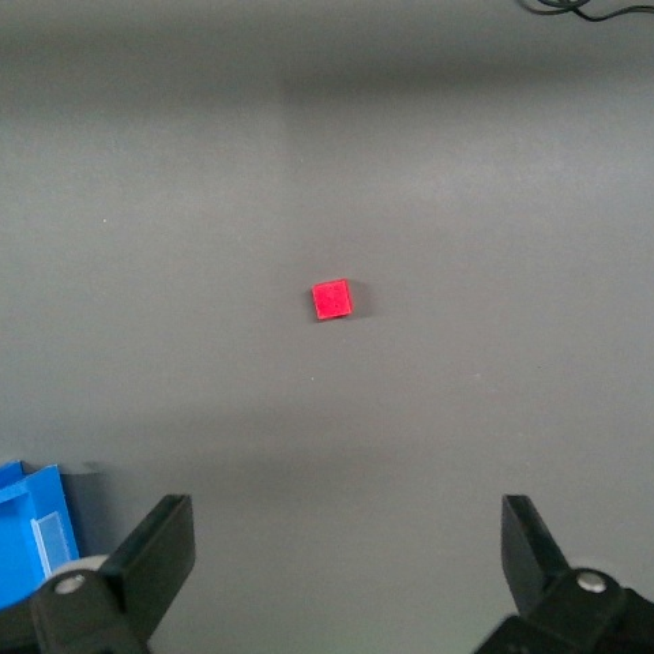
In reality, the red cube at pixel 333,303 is 3.7 cm wide.
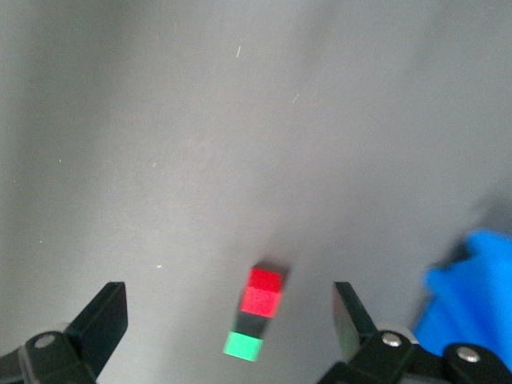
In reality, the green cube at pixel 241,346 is 3.8 cm wide.
